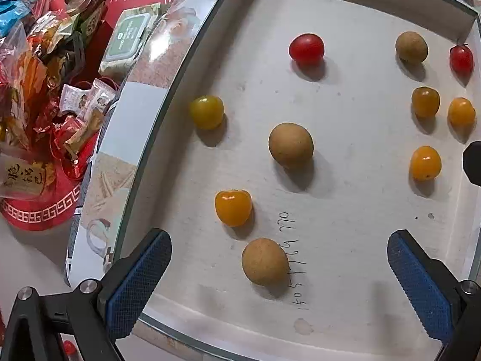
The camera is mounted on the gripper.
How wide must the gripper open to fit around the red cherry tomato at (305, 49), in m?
Around 0.024 m
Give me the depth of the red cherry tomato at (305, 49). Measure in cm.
Around 16.2 cm
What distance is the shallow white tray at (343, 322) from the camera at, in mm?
Around 138 mm
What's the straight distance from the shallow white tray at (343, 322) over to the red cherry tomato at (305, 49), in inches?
Around 7.0 in
